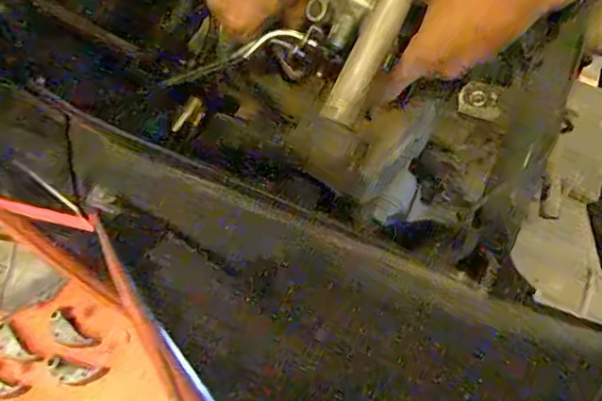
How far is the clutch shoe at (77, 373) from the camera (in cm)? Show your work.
Opposite edges: (47, 361), (104, 374)
Actual size across the view ≈ 9.0 cm
Size in the image = √((104 − 47)² + (374 − 361)²) = 58 px
Focal length ≈ 540 px
Distance from the camera = focal length × actual size ÷ size in the image = 540 × 9.0 ÷ 58 = 83.8 cm
